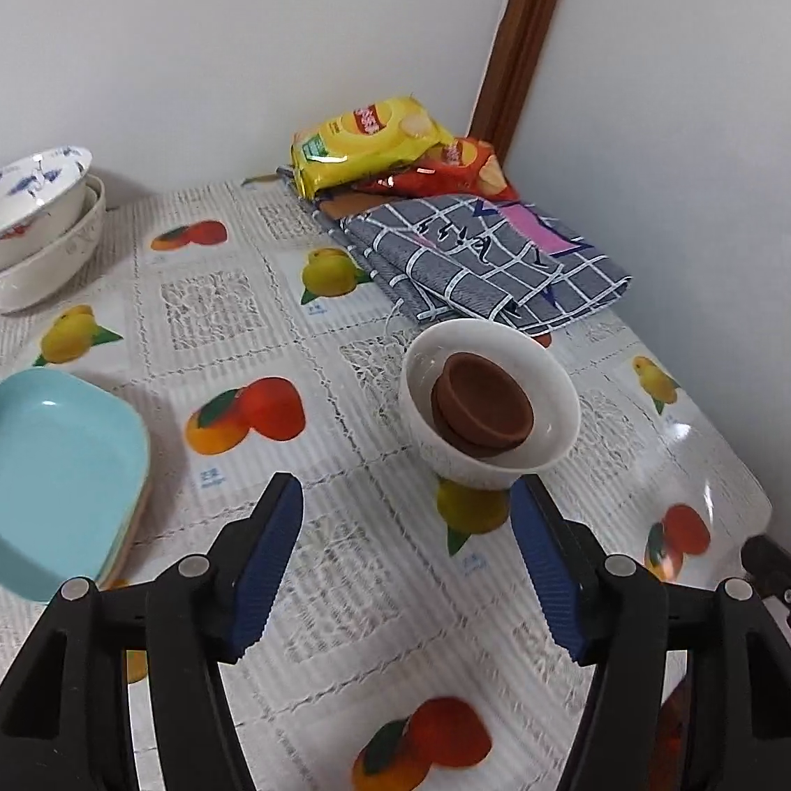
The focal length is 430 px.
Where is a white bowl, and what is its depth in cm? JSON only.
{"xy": [554, 399], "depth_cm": 28.8}
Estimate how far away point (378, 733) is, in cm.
16.8
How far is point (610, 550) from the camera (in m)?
0.267
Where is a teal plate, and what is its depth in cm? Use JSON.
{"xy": [42, 481], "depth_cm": 19.4}
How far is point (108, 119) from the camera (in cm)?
33.4
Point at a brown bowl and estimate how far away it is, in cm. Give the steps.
Location: (481, 403)
Edges: (442, 372), (525, 438)
Apparent size = sqrt((525 - 442)^2 + (438 - 372)^2) = 106 px
True size ≈ 6.7 cm
Depth = focal length * true size / apparent size = 430 * 6.7 / 106 = 27.2 cm
